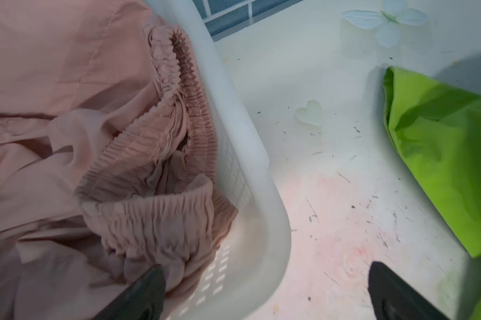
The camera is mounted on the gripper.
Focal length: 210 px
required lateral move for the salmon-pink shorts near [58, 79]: left
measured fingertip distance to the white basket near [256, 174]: 2.0 in
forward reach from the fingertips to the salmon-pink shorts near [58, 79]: 5.7 in
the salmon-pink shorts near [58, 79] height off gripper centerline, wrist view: up: 2.3 in
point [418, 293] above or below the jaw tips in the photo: below
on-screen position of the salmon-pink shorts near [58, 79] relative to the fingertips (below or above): above
